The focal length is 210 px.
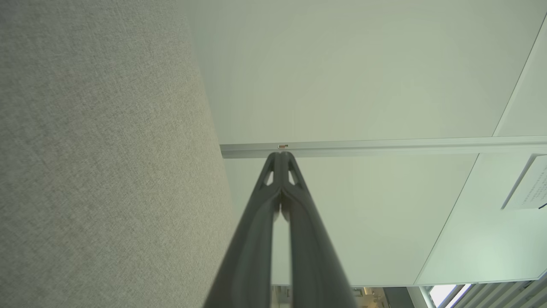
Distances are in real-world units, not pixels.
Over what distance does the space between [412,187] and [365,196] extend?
0.191 meters

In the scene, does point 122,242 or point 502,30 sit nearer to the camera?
point 122,242

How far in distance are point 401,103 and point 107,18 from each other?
0.744 meters

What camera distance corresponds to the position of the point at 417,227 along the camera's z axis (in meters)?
0.961

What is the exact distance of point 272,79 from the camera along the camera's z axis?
0.662 metres

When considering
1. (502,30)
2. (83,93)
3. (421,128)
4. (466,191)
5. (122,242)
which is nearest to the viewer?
(83,93)

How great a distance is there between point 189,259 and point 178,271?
28 millimetres

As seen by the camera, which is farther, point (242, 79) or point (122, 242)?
point (242, 79)

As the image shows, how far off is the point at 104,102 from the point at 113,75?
27 mm

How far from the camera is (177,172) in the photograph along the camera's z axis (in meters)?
0.269

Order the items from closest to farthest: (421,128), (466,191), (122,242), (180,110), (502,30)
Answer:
1. (122,242)
2. (180,110)
3. (502,30)
4. (421,128)
5. (466,191)

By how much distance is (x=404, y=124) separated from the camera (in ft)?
2.311

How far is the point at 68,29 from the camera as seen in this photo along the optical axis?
0.138 meters

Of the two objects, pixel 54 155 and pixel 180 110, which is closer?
pixel 54 155

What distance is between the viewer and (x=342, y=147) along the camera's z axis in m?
0.774

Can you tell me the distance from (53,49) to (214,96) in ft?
1.901

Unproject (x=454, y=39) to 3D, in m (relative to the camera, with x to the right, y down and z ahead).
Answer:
(0.498, -0.294, 0.550)

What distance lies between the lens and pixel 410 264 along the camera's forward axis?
1098 mm

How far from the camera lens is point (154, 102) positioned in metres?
0.229

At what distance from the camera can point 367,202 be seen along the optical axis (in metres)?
0.921

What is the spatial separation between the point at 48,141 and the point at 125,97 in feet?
0.252

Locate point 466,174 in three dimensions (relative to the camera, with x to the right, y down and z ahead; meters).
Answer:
(0.765, 0.114, 0.802)

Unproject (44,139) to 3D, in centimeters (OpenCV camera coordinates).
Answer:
(-14.3, -0.4, 12.2)
